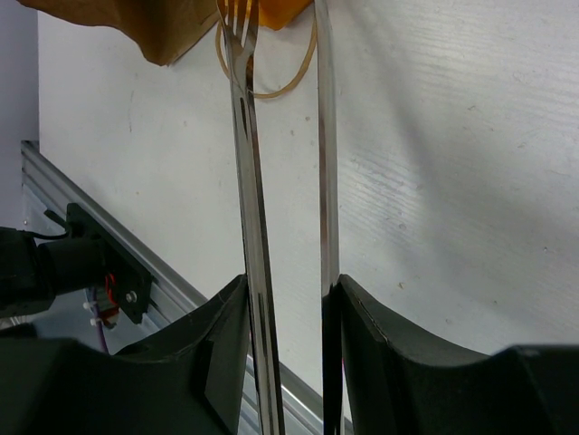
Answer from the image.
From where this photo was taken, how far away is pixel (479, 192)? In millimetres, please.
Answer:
Around 181 millimetres.
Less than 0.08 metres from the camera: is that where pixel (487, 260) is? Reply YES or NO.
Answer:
NO
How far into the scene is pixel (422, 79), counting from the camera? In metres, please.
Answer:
The camera is 0.189 metres from pixel (422, 79).
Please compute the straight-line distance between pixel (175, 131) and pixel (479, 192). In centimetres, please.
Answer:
Around 26.4 centimetres.
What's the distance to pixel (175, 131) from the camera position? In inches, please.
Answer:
The depth is 13.0 inches.
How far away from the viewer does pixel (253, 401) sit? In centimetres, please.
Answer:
Its depth is about 31.0 centimetres.
